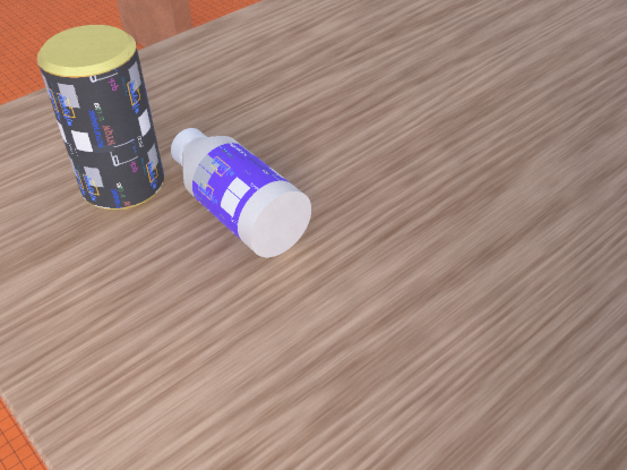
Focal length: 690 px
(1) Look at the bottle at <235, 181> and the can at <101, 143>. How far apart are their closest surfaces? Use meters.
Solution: 0.01 m
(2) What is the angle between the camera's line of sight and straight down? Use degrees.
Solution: 47 degrees
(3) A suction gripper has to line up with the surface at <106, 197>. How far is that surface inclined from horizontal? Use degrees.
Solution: 90 degrees
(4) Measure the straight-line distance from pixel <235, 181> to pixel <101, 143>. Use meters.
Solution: 0.10 m
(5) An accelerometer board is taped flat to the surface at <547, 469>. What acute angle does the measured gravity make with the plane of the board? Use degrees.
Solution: 90 degrees
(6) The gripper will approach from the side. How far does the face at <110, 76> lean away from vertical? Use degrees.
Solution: 1 degree
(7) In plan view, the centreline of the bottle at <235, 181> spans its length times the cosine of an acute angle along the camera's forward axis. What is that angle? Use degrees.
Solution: 39 degrees
